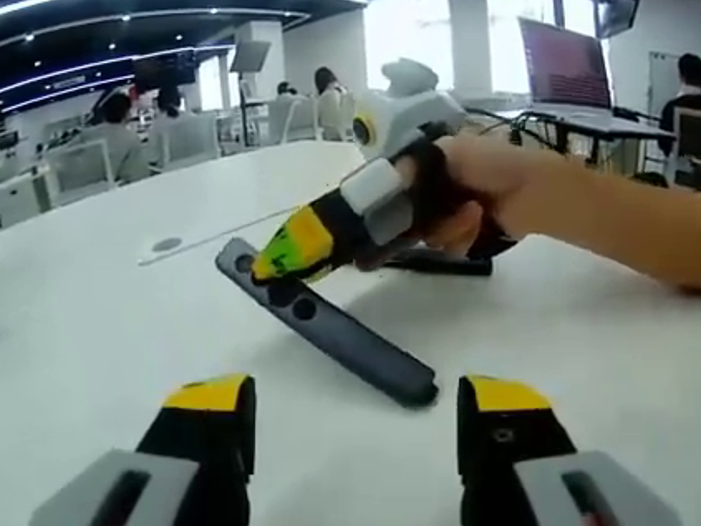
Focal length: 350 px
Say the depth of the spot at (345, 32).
About 197.8 inches.
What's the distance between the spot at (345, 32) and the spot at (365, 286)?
About 241.8 inches.
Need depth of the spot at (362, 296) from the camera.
About 11.2 inches.
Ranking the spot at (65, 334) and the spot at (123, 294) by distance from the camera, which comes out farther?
The spot at (123, 294).
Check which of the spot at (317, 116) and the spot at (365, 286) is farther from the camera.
The spot at (317, 116).
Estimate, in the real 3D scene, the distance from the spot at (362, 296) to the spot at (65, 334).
About 10.9 inches.
